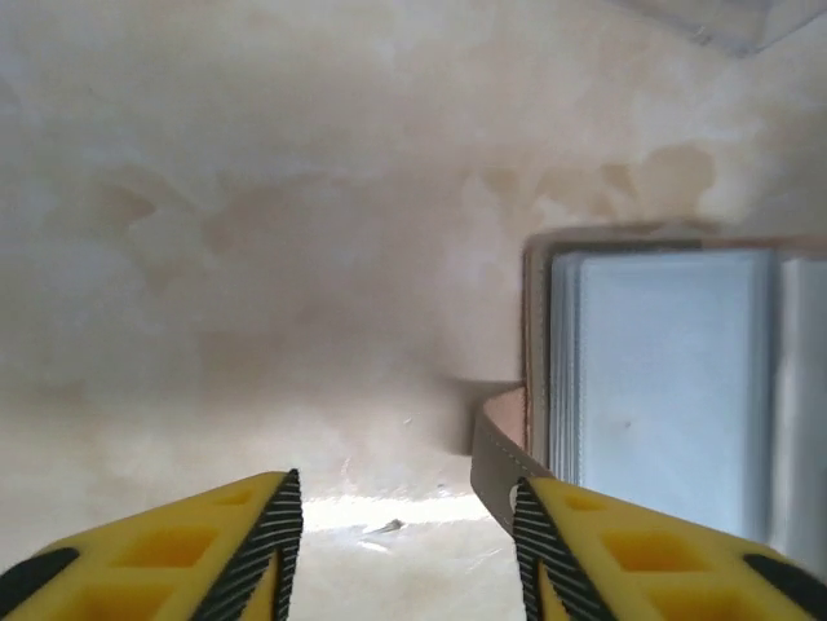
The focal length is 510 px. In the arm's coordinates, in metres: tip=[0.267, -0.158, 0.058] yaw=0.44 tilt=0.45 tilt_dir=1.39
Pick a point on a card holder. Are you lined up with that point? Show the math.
Card holder: pixel (672, 388)
Going straight down, the gripper lands at: (362, 424)
Gap right in the picture ≈ 0.087 m
Gap up in the picture ≈ 0.009 m
Picture right, in the arm's axes = (cos(yaw), sin(yaw)) = (cos(0.44), sin(0.44)) = (0.905, 0.426)
Picture up, in the arm's axes = (-sin(yaw), cos(yaw)) = (-0.426, 0.905)
Move = gap right × picture right + gap up × picture up = 0.087 × (0.905, 0.426) + 0.009 × (-0.426, 0.905) = (0.075, 0.045) m
Target = tip + move = (0.267, -0.158) + (0.075, 0.045) = (0.342, -0.113) m
Distance to move = √(0.075² + 0.045²) = 0.087 m
Lined up (within 0.02 m)? 0.087 ≥ 0.02, so no
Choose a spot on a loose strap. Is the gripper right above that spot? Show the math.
Loose strap: pixel (496, 454)
Going straight down, the gripper lands at: (362, 424)
Gap right in the picture ≈ 0.026 m
Gap up in the picture ≈ 0.000 m
Picture right, in the arm's axes = (cos(yaw), sin(yaw)) = (cos(0.44), sin(0.44)) = (0.905, 0.426)
Picture up, in the arm's axes = (-sin(yaw), cos(yaw)) = (-0.426, 0.905)
Move = gap right × picture right + gap up × picture up = 0.026 × (0.905, 0.426) + 0.000 × (-0.426, 0.905) = (0.024, 0.011) m
Target = tip + move = (0.267, -0.158) + (0.024, 0.011) = (0.291, -0.147) m
Distance to move = √(0.024² + 0.011²) = 0.026 m
Lined up (within 0.02 m)? 0.026 ≥ 0.02, so no
